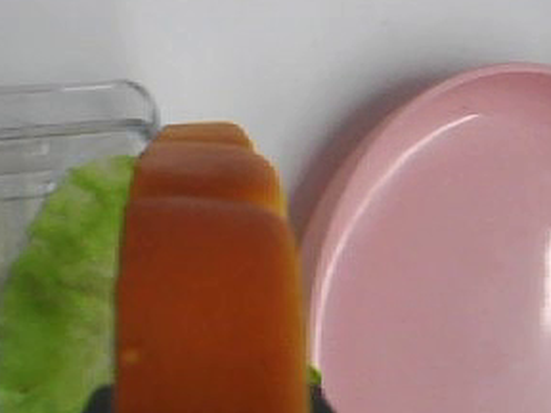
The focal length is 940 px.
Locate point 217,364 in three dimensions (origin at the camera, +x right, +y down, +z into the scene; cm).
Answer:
(-0.5, 1.4, 8.3)

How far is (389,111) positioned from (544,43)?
0.291 ft

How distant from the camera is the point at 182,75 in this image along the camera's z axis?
30.7 cm

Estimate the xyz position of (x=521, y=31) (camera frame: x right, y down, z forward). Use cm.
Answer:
(9.9, -7.1, 39.4)

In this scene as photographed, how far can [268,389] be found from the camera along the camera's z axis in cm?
8.4

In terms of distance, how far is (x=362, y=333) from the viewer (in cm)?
33.1

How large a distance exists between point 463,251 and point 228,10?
0.413ft

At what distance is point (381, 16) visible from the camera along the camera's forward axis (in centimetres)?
35.5

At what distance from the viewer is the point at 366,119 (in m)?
0.347

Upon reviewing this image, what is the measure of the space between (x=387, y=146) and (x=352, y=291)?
5.1 cm

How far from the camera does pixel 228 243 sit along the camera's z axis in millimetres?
89

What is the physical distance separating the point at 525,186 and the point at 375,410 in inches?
4.33

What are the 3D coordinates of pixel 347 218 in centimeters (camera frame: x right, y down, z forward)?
(2.4, 0.4, 32.2)

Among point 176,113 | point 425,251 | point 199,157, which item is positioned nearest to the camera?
point 199,157

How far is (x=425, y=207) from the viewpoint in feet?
1.149

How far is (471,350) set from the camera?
35.7cm

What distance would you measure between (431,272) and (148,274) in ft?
0.897

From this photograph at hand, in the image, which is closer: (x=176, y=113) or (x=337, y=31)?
(x=176, y=113)

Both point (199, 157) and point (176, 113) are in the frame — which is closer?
point (199, 157)

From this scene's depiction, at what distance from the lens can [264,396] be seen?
0.274 feet

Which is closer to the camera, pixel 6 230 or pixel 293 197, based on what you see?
pixel 6 230

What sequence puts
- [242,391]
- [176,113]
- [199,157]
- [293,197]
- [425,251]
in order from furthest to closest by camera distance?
1. [425,251]
2. [293,197]
3. [176,113]
4. [199,157]
5. [242,391]
